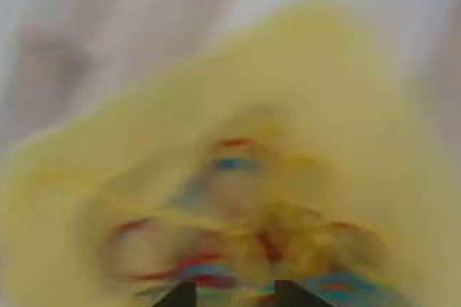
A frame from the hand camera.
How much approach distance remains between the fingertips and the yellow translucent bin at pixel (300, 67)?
119 millimeters
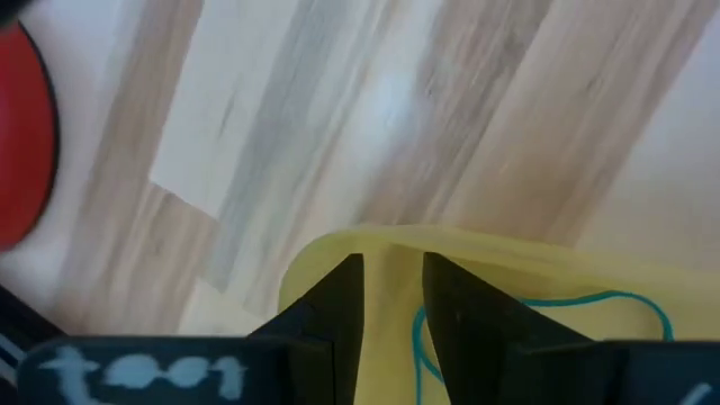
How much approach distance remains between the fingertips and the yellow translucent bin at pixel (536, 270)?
15 millimeters
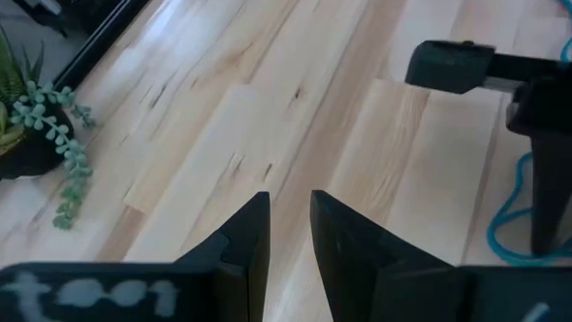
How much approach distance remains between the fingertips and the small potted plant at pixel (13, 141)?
173 millimeters
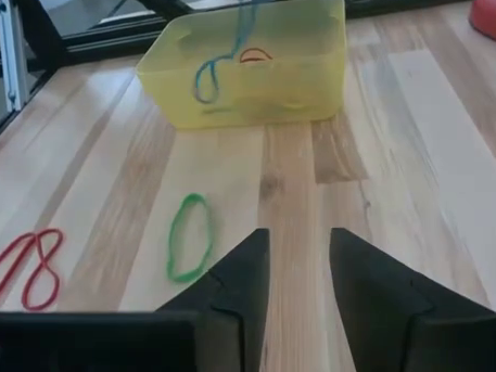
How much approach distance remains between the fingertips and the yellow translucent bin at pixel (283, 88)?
219 millimeters
